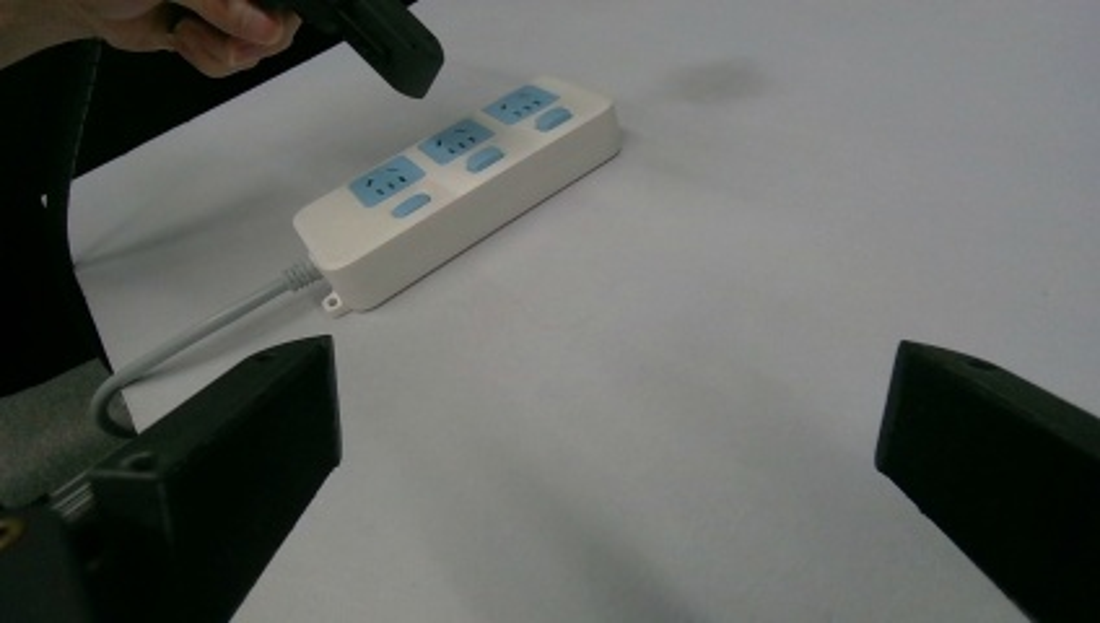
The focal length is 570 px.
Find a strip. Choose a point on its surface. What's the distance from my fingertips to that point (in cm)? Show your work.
Where the fingertips would meet: pixel (593, 344), depth ≈ 11.2 cm
Strip: pixel (457, 195), depth ≈ 26.0 cm
Ahead = object depth - fingertip depth = 26.0 - 11.2 = 14.8 cm
Right of the fingertips ≈ -5.1 cm
Down from the fingertips ≈ -5.9 cm
Distance = sqrt(ahead^2 + right^2 + down^2) = sqrt(14.8^2 + (-5.1)^2 + (-5.9)^2) = 16.7 cm
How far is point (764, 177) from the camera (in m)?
0.255
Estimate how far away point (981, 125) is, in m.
0.238
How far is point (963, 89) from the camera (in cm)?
25.7
